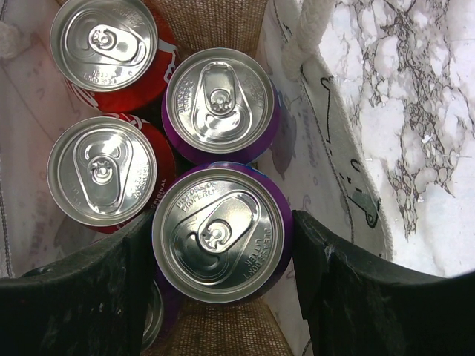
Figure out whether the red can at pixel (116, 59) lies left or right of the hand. From what I can see, left.
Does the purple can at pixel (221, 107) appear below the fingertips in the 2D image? No.
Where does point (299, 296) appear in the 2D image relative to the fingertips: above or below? Point (299, 296) appears below the fingertips in the 2D image.
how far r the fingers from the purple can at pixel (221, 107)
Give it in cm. My estimate: 5.4 cm.
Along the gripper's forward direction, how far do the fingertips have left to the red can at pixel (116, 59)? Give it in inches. Still 2.3 in.
